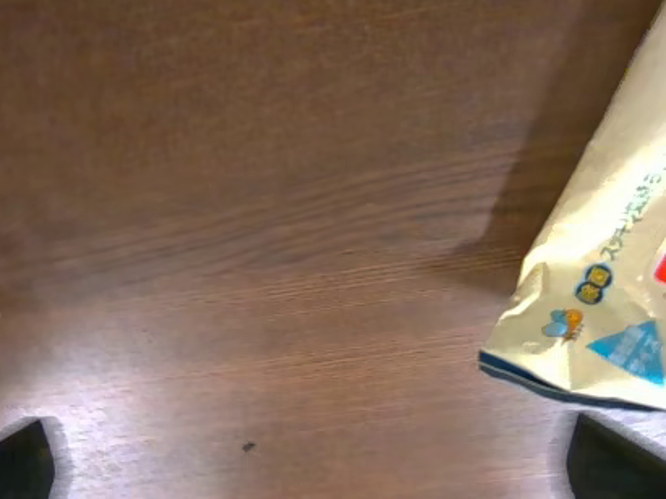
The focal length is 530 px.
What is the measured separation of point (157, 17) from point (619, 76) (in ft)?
0.687

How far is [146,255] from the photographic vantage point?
273mm

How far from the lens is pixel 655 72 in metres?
0.218

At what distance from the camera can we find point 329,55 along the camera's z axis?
0.783ft

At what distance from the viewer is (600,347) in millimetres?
234

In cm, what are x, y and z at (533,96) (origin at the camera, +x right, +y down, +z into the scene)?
(9.2, -7.0, 24.5)

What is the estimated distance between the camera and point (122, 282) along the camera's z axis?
0.278 metres

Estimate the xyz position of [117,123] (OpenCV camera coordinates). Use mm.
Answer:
(-103, -60, 248)

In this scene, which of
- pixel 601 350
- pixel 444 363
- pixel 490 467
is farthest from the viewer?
pixel 490 467

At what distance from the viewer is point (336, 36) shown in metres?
0.236

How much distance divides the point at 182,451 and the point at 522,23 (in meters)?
0.297

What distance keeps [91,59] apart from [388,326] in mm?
198

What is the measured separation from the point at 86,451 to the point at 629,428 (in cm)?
32.9

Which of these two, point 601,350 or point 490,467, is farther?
point 490,467

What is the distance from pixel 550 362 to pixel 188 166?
0.194 metres

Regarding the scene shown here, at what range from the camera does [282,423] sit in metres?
0.312

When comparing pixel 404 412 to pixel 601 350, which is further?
pixel 404 412

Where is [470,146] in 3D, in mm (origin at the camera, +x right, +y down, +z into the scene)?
(65, -49, 253)

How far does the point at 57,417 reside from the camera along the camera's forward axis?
1.018 ft

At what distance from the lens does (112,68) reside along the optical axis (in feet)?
0.787

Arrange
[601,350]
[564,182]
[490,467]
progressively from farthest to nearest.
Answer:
[490,467] > [564,182] > [601,350]

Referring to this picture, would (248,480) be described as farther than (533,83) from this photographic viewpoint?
Yes

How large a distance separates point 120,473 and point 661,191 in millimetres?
336
